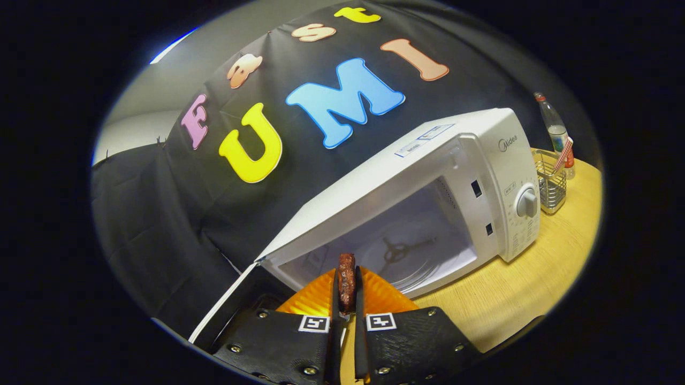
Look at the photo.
Which is farther out, the spot at pixel (315, 162) or the spot at pixel (426, 318)?
Answer:
spot at pixel (315, 162)
How far off is the spot at pixel (426, 318) from the spot at pixel (220, 133)? Report lengths in inches. No need to be exact.
Answer:
35
Compute the depth of the spot at pixel (298, 90) in camera coordinates. Report lengths in inches. No need to be exact.
Answer:
20
The spot at pixel (333, 124) — depth? Report lengths in inches. No need to be exact.
Answer:
21
How far off is the spot at pixel (220, 133) from whoever took this picture? Report lengths in inches. No need to be exact.
Answer:
23
